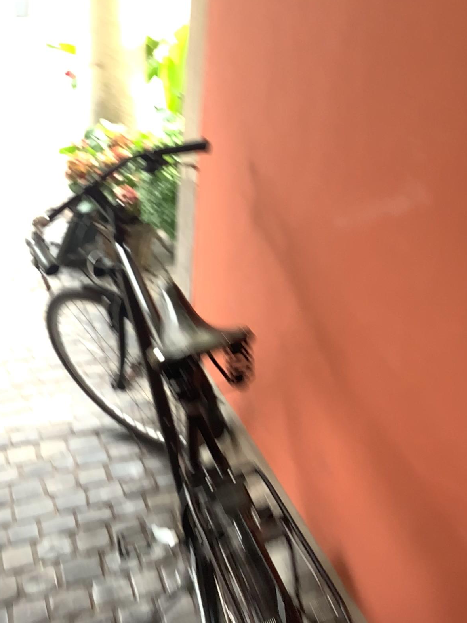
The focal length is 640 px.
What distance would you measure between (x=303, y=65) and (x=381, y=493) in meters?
0.86

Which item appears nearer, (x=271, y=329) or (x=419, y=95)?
(x=419, y=95)

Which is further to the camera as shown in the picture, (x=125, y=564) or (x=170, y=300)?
(x=125, y=564)

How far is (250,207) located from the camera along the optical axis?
167 cm

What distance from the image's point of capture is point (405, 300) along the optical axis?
3.52 feet

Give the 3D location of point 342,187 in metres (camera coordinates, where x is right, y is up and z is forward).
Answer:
(0.21, 0.24, 1.22)

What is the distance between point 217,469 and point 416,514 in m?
0.35

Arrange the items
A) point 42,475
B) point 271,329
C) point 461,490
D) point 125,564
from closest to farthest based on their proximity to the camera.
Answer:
point 461,490
point 271,329
point 125,564
point 42,475

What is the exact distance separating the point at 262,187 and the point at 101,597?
1.15 m

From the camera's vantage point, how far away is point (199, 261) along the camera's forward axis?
208 cm

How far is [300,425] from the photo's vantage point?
1535 mm

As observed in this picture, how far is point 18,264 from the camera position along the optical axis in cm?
365

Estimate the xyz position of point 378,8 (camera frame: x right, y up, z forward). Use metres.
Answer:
(0.24, 0.49, 1.03)

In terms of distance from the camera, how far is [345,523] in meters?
1.36

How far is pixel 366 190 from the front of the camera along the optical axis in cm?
114

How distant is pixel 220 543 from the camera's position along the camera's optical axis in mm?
984

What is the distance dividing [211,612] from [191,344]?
94 centimetres

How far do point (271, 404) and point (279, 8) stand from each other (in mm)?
947

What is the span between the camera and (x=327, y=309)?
1344 mm

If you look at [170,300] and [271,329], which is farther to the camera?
[271,329]

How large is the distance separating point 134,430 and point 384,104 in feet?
5.17

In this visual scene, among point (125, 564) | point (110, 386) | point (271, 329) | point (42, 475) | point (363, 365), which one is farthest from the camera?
point (110, 386)

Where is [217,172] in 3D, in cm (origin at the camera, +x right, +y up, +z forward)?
(-5, 40, 183)
